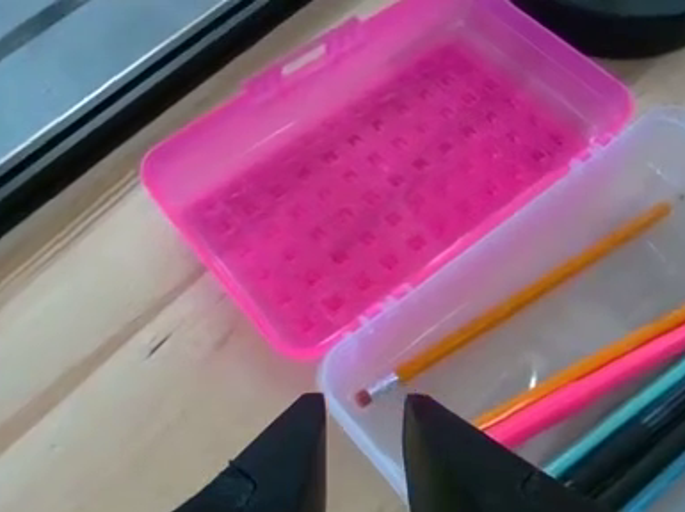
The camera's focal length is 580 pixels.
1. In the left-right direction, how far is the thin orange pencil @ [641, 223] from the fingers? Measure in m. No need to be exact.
right 0.15 metres
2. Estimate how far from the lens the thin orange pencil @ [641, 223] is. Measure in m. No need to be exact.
0.28 metres
